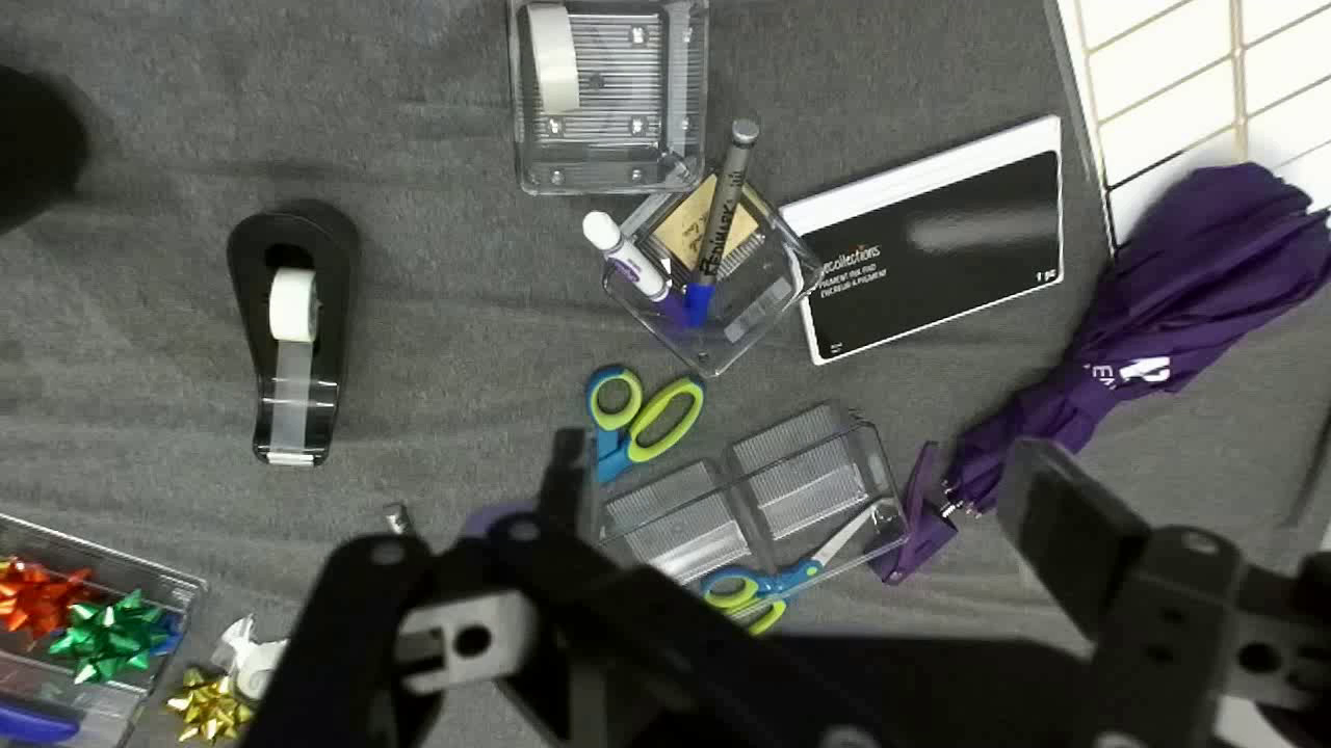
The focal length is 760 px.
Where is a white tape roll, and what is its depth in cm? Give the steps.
Position in the image: (293, 302)
Edges: (293, 268), (293, 341)
Span in the image = 341 - 268 = 73 px
True span ≈ 4.2 cm
Depth = focal length · true span / span in the image = 760 · 4.2 / 73 = 43.7 cm
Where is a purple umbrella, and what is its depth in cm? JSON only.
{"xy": [1227, 258], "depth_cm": 52.7}
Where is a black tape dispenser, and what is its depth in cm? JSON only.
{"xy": [293, 250], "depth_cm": 45.3}
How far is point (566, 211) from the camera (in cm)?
49.2
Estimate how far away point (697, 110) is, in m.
0.465
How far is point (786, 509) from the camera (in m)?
0.640
